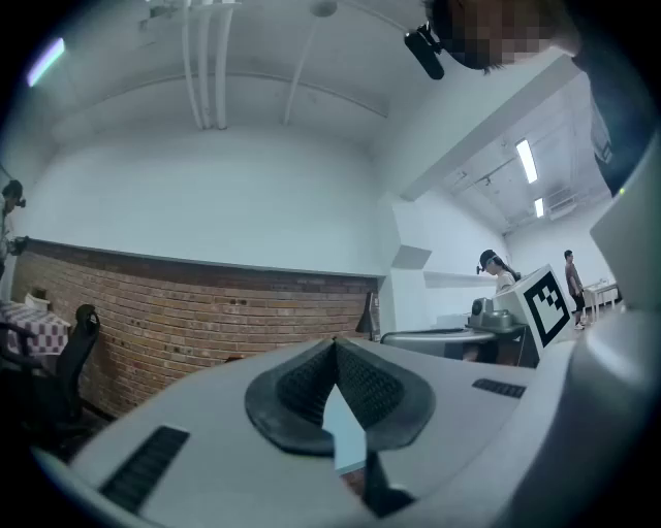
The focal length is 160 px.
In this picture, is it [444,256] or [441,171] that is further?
[444,256]

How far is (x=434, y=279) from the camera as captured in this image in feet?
5.471

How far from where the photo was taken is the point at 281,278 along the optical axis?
1.082m

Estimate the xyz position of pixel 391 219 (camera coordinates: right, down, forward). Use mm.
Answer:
(504, -365, 1237)

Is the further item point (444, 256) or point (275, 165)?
point (444, 256)

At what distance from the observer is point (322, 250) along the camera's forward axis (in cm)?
111.2

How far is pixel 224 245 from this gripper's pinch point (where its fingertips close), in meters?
1.031

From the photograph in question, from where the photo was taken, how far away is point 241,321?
2.968 feet

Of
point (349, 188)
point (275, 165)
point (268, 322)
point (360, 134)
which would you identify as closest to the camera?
point (268, 322)

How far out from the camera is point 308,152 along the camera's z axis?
4.428 ft

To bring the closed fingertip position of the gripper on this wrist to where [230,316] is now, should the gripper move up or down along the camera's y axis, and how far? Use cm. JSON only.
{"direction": "down", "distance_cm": 29.6}

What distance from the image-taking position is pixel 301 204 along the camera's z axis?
1151 mm

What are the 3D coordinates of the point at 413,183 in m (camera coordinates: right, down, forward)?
(0.700, -0.683, 1.165)

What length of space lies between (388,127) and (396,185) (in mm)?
835

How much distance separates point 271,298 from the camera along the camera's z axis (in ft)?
3.343

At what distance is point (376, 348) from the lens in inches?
3.51

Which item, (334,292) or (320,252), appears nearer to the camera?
(320,252)

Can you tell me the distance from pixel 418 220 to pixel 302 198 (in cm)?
104.3

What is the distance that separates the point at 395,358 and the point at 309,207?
1215mm

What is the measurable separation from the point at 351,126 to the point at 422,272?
182.9 cm

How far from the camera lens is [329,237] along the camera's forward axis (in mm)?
1162

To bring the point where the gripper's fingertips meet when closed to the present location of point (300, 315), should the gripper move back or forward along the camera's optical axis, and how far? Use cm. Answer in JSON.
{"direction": "forward", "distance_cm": 94.7}

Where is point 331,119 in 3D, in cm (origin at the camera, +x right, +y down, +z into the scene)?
(-0.7, -163.2, 140.3)

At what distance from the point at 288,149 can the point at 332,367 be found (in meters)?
1.707

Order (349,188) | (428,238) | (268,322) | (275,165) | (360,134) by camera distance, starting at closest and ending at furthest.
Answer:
(268,322) → (275,165) → (428,238) → (349,188) → (360,134)

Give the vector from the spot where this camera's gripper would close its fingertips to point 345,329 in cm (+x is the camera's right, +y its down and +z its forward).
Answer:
(9.8, 46.1, 103.4)

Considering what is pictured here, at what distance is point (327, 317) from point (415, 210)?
1225mm
